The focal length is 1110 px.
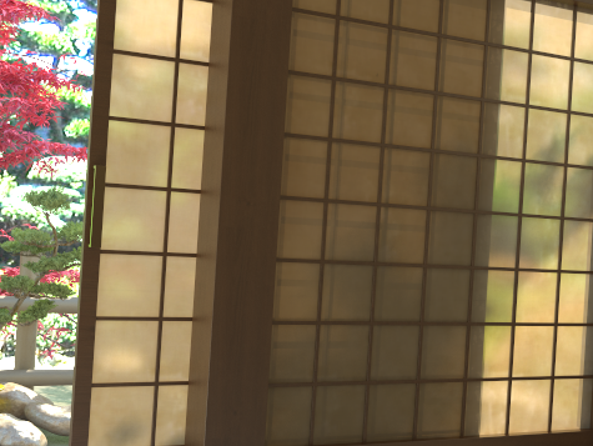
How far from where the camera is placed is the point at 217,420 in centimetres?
423

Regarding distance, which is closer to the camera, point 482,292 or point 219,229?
point 219,229

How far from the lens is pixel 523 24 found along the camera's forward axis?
196 inches

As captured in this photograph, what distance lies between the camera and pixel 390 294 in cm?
468

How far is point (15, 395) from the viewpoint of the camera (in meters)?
6.15

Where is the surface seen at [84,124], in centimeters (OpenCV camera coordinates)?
(-195, -91, 1043)

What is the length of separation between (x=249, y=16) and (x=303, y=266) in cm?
101

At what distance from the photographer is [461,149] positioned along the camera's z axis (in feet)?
15.9

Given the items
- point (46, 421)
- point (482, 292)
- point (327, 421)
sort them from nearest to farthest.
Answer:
point (327, 421), point (482, 292), point (46, 421)

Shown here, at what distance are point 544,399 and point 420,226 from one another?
3.56 ft

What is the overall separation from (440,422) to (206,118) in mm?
1683

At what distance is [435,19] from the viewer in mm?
4749

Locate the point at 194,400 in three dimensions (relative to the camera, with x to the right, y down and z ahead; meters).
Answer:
(-0.39, 0.68, 4.32)

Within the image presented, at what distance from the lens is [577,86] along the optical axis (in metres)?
5.14

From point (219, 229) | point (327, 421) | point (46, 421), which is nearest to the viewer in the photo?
point (219, 229)

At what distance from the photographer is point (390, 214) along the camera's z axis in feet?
15.3

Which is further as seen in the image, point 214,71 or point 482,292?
point 482,292

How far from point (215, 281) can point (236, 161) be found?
1.51 feet

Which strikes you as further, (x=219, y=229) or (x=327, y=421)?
(x=327, y=421)

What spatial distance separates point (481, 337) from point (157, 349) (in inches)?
58.4

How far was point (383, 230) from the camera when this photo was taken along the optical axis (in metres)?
4.66

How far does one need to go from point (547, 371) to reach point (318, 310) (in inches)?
50.3

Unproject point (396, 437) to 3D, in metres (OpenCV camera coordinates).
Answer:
(0.43, 0.92, 4.72)
